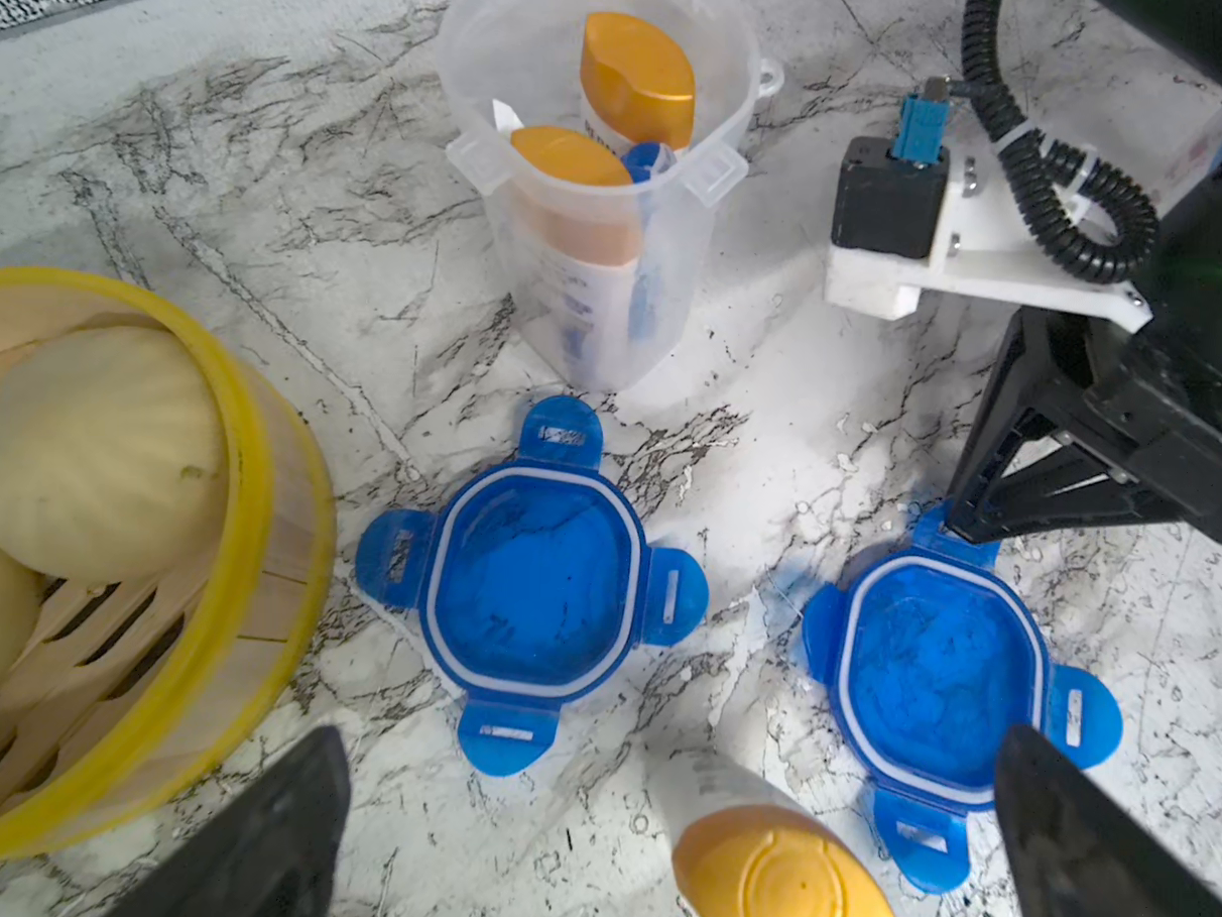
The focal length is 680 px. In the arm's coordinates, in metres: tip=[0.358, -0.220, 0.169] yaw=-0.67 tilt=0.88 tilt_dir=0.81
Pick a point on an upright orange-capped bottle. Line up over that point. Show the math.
Upright orange-capped bottle: at (779, 890)
Where the gripper would land: (612, 712)
Offset right in the image ≈ 0.027 m
Offset up in the image ≈ -0.024 m
Image right, in the arm's axes = (cos(yaw), sin(yaw)) = (cos(-0.67), sin(-0.67)) = (0.784, -0.621)
Image up, in the arm's axes = (-sin(yaw), cos(yaw)) = (0.621, 0.784)
Move = offset right × image right + offset up × image up = 0.027 × (0.784, -0.621) + (-0.024) × (0.621, 0.784) = (0.006, -0.036) m
Target = tip + move = (0.358, -0.220) + (0.006, -0.036) = (0.364, -0.256) m
Length of the move = √(0.006² + (-0.036)²) = 0.036 m
Lined up before moving (within 0.02 m)? 0.036 ≥ 0.02, so no
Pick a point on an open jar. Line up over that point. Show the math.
Open jar: at (730, 73)
Where the gripper would land: (612, 712)
Offset right in the image ≈ 0.024 m
Offset up in the image ≈ 0.150 m
Image right, in the arm's axes = (cos(yaw), sin(yaw)) = (cos(-0.67), sin(-0.67)) = (0.784, -0.621)
Image up, in the arm's axes = (-sin(yaw), cos(yaw)) = (0.621, 0.784)
Move = offset right × image right + offset up × image up = 0.024 × (0.784, -0.621) + 0.150 × (0.621, 0.784) = (0.112, 0.103) m
Target = tip + move = (0.358, -0.220) + (0.112, 0.103) = (0.470, -0.117) m
Length of the move = √(0.112² + 0.103²) = 0.152 m
Lined up before moving (within 0.02 m)? 0.152 ≥ 0.02, so no
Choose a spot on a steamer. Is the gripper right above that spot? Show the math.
Steamer: at (254, 490)
Where the gripper would land: (612, 712)
Offset right in the image ≈ -0.109 m
Offset up in the image ≈ 0.058 m
Image right, in the arm's axes = (cos(yaw), sin(yaw)) = (cos(-0.67), sin(-0.67)) = (0.784, -0.621)
Image up, in the arm's axes = (-sin(yaw), cos(yaw)) = (0.621, 0.784)
Move = offset right × image right + offset up × image up = -0.109 × (0.784, -0.621) + 0.058 × (0.621, 0.784) = (-0.049, 0.113) m
Target = tip + move = (0.358, -0.220) + (-0.049, 0.113) = (0.309, -0.107) m
Length of the move = √((-0.049)² + 0.113²) = 0.123 m
Lined up (within 0.02 m)? 0.123 ≥ 0.02, so no
